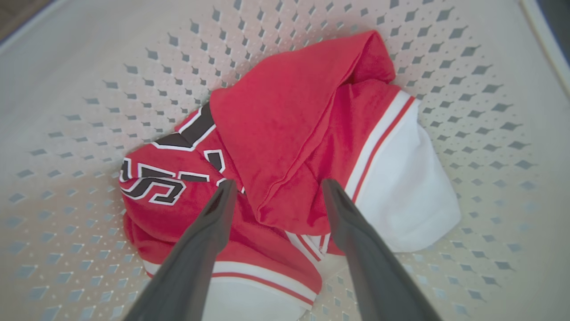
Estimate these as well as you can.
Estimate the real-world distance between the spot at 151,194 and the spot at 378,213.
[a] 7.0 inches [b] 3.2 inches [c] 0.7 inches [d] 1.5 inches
[a]
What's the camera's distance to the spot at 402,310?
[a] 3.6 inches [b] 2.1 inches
[b]
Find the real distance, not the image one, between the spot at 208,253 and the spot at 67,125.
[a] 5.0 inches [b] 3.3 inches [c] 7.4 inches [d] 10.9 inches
[b]
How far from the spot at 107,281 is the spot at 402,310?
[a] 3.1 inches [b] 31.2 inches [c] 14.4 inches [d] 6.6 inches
[d]
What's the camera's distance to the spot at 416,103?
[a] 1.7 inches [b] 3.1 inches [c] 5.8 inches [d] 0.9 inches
[c]
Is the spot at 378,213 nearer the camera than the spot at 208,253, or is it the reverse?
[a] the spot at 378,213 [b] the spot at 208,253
[b]
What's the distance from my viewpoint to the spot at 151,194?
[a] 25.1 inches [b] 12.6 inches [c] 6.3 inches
[c]
